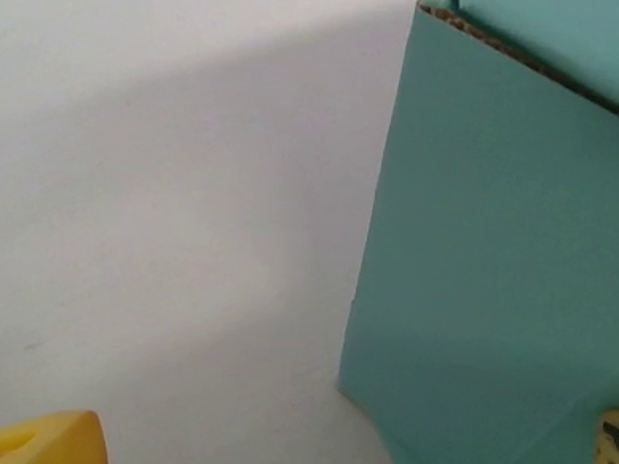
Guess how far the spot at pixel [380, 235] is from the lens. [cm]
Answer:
9.9 cm
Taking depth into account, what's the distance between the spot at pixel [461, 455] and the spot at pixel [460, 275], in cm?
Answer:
4.9 cm
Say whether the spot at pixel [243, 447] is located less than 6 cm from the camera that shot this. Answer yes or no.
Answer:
No
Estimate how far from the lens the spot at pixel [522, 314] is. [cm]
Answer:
8.6 cm
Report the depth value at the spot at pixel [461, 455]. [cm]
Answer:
12.1 cm
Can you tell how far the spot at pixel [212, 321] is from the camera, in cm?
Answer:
14.5 cm
